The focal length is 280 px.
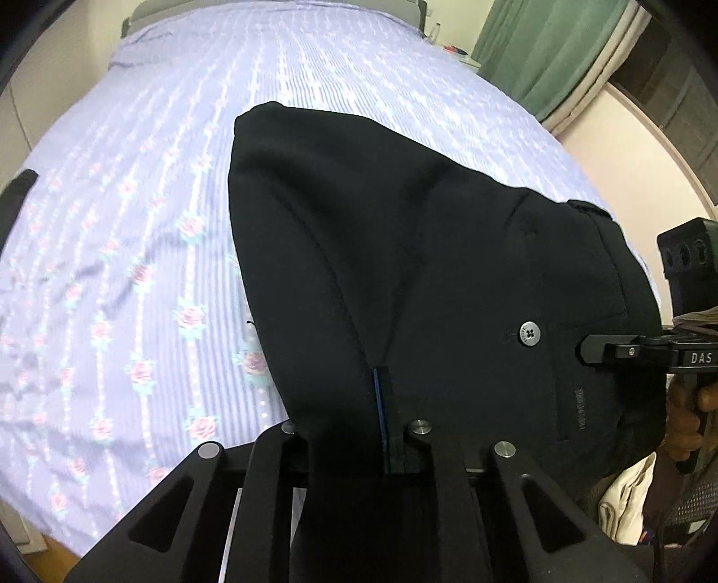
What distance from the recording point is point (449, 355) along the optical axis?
158 mm

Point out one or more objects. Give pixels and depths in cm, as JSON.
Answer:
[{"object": "bed", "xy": [135, 224], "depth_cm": 20.9}]

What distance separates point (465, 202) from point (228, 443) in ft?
0.842

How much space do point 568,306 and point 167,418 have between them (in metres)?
0.315

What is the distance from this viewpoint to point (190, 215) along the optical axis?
0.225m

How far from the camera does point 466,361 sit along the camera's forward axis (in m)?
0.157

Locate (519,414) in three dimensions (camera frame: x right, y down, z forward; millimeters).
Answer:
(103, 70, 141)

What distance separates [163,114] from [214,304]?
0.398 m

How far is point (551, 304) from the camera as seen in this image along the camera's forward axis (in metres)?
0.175

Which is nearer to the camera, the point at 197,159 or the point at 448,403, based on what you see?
the point at 448,403

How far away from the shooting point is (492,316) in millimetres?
169

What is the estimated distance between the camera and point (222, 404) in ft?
0.550

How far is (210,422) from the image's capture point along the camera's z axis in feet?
0.525

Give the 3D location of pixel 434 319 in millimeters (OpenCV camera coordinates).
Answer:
(49, 10, 167)

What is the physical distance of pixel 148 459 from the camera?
0.443 feet

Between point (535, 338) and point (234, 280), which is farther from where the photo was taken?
point (234, 280)

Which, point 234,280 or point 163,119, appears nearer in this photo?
point 234,280

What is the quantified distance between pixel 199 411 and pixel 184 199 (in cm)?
20.8
